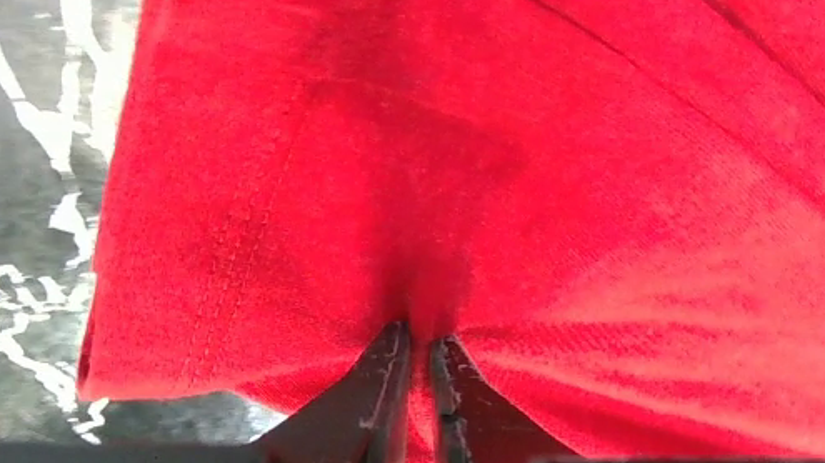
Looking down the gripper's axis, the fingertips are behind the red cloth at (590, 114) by 0.6 inches.
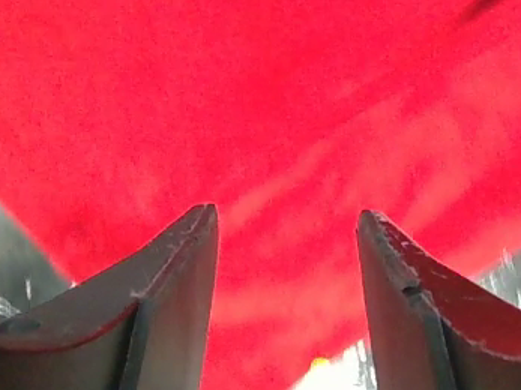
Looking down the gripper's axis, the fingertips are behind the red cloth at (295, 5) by 3.8 inches.
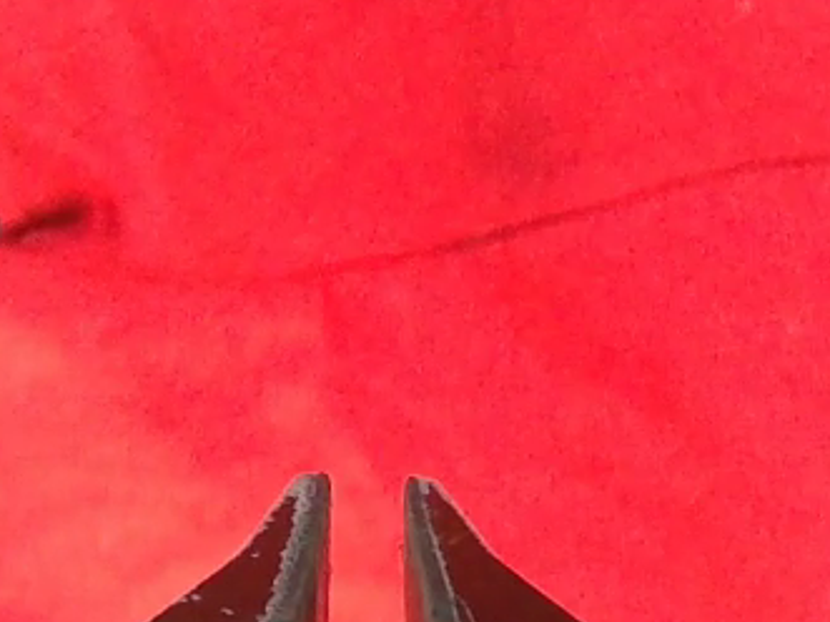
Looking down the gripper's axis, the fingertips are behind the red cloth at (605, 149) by 2.7 inches.
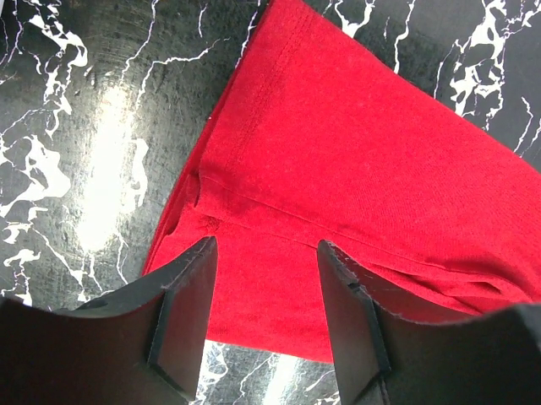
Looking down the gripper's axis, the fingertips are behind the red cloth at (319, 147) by 3.8 inches.
